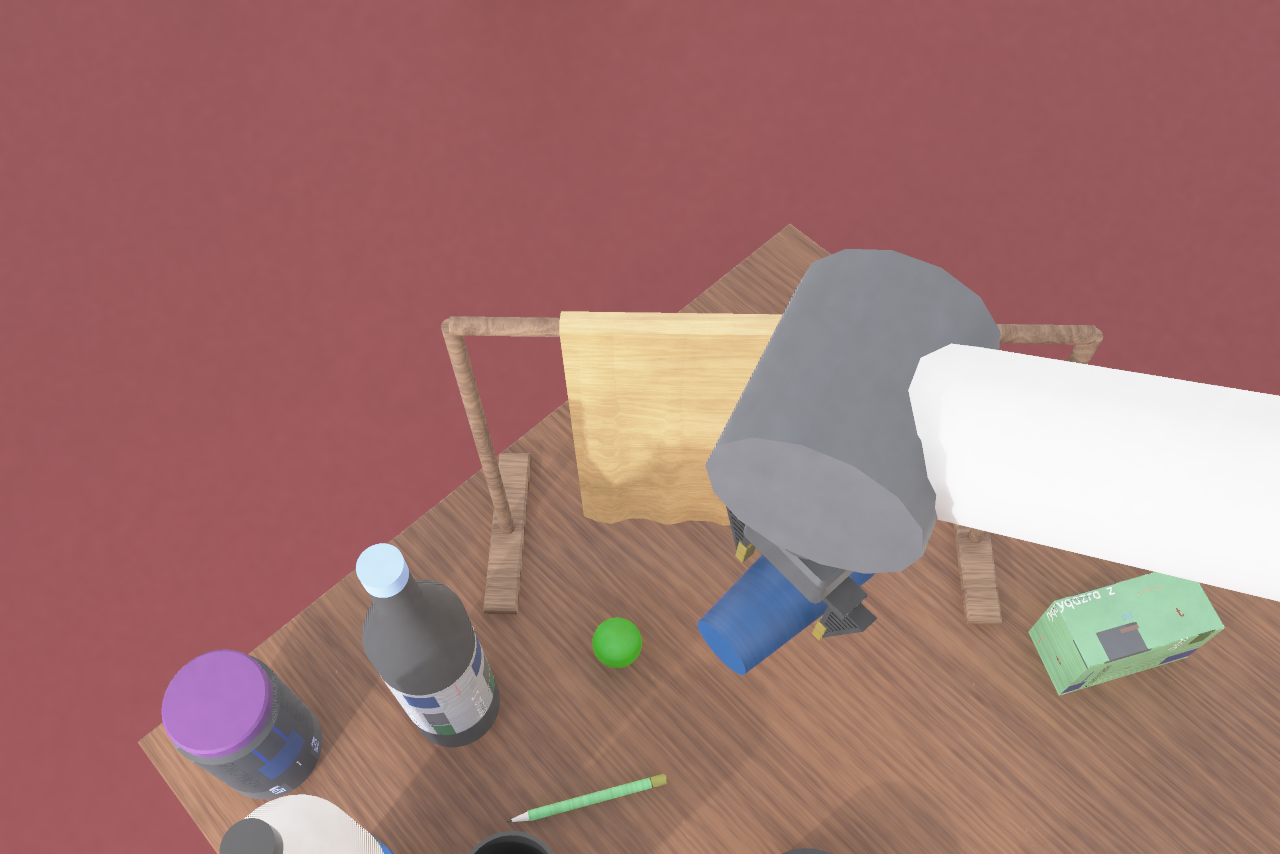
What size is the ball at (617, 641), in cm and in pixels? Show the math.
True size ~ 4.1 cm
Opposite edges: (617, 618), (617, 667)
Apparent size = 667 - 618 = 49 px
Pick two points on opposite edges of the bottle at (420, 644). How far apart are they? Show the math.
True size ~ 7.2 cm
Opposite edges: (375, 667), (469, 620)
Apparent size = sqrt((469 - 375)**2 + (667 - 620)**2) = 105 px
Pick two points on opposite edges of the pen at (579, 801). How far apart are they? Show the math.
True size ~ 13.5 cm
Opposite edges: (506, 822), (666, 778)
Apparent size = sqrt((666 - 506)**2 + (822 - 778)**2) = 166 px
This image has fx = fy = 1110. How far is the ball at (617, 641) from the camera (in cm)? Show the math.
Distance = focal length * true size / apparent size = 1110 * 4.1 / 49 = 92.9 cm
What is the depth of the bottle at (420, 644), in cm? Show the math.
Distance = focal length * true size / apparent size = 1110 * 7.2 / 105 = 76.1 cm
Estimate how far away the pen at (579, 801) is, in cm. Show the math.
Distance = focal length * true size / apparent size = 1110 * 13.5 / 166 = 90.3 cm
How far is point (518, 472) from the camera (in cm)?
105.7
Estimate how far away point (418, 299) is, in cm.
223.4
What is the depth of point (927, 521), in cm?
47.4
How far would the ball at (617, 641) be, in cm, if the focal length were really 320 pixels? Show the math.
Distance = focal length * true size / apparent size = 320 * 4.1 / 49 = 26.8 cm
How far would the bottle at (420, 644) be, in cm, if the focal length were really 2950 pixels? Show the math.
Distance = focal length * true size / apparent size = 2950 * 7.2 / 105 = 202.3 cm
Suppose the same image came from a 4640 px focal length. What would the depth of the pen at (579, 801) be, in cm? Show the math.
Distance = focal length * true size / apparent size = 4640 * 13.5 / 166 = 377.3 cm
